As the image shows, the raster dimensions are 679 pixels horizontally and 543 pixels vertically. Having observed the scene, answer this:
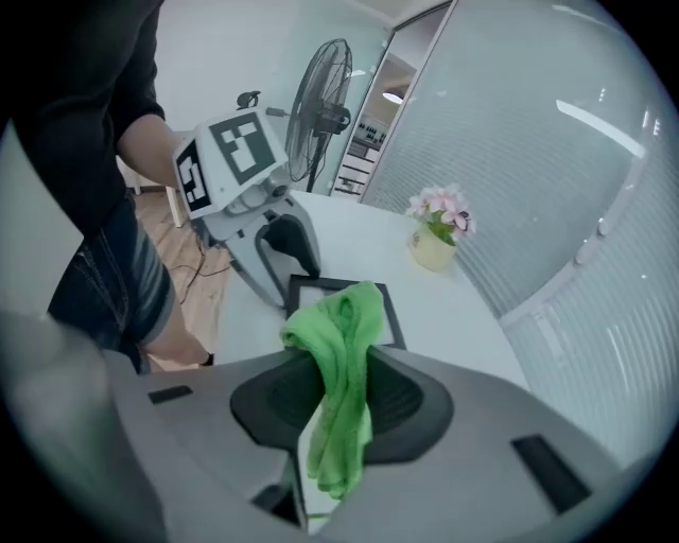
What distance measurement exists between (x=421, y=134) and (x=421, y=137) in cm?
2.0

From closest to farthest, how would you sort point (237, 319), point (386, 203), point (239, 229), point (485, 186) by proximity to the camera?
1. point (239, 229)
2. point (237, 319)
3. point (485, 186)
4. point (386, 203)

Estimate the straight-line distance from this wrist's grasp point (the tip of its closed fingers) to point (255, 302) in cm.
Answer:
12.0

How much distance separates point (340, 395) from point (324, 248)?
0.761 feet

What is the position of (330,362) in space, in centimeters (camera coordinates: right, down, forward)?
(-0.9, 5.5, 8.5)

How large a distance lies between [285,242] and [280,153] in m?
0.115

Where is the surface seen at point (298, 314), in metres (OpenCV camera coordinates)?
(-0.030, 0.031, 0.099)

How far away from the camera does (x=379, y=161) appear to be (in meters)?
0.955

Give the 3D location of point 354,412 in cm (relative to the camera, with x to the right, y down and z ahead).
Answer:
(0.6, 8.7, 7.6)

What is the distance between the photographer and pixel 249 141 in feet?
0.319

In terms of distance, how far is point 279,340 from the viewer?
154 millimetres

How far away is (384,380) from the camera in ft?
0.233

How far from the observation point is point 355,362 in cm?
8.6

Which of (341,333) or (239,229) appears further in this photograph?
(239,229)

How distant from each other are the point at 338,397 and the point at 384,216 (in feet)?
1.625

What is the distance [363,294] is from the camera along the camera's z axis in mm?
106

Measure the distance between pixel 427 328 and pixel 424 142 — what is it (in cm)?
84.7

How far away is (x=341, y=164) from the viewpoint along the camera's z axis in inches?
68.37

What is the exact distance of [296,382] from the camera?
0.217 ft

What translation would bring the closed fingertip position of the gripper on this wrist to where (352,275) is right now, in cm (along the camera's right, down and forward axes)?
(1.9, -4.0, 15.4)

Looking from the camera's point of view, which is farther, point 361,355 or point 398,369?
point 361,355

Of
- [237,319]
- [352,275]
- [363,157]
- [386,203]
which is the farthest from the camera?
[363,157]

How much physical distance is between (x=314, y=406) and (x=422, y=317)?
0.226 meters

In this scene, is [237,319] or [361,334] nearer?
[361,334]

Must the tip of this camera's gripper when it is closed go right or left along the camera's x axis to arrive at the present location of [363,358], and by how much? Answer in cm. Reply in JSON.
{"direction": "right", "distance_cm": 1.8}

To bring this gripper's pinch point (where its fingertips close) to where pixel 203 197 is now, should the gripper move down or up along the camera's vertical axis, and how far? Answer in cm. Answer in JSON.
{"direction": "up", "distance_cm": 10.2}

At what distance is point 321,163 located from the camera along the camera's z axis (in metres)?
0.810
